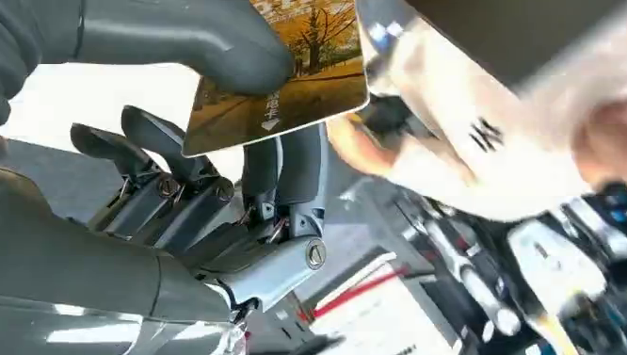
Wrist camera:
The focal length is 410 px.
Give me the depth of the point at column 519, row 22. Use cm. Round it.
Its depth is about 23 centimetres.
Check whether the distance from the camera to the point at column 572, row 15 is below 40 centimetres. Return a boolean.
true
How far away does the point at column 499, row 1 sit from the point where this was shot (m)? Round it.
It's about 0.23 metres away.
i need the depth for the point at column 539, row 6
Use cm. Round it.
The camera is 22 centimetres from the point at column 539, row 6.
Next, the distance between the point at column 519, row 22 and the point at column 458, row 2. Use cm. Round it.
They're about 4 centimetres apart.
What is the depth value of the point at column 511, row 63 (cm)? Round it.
About 22 centimetres from the camera.
